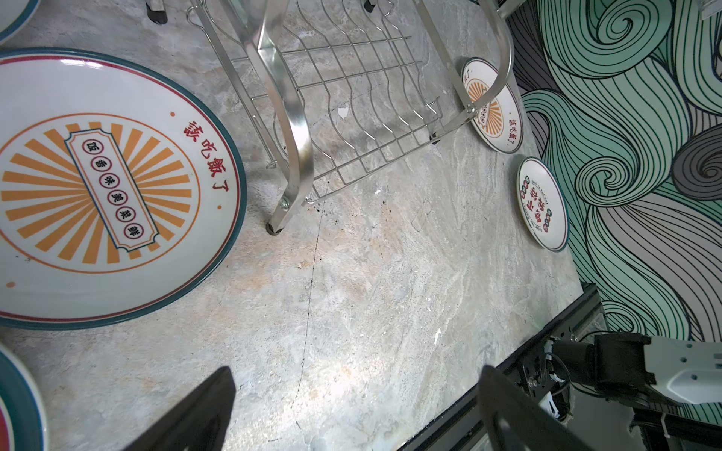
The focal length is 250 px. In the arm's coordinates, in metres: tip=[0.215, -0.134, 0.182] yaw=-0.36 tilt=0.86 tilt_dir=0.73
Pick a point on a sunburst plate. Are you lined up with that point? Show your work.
Sunburst plate: pixel (98, 187)
Spot straight below the gripper: (266, 334)
Gap right in the picture ≈ -0.140 m
Gap up in the picture ≈ 0.113 m
Picture right, in the arm's axes = (cos(yaw), sin(yaw)) = (cos(-0.36), sin(-0.36)) = (0.936, -0.352)
Picture up, in the arm's axes = (-sin(yaw), cos(yaw)) = (0.352, 0.936)
Move = gap right · picture right + gap up · picture up = -0.140 · (0.936, -0.352) + 0.113 · (0.352, 0.936) = (-0.091, 0.155) m
New position = tip + move = (0.215, -0.134) + (-0.091, 0.155) = (0.124, 0.021) m
Length of the move = √((-0.091)² + 0.155²) = 0.180 m
Lined up (within 0.02 m)? 0.180 ≥ 0.02, so no
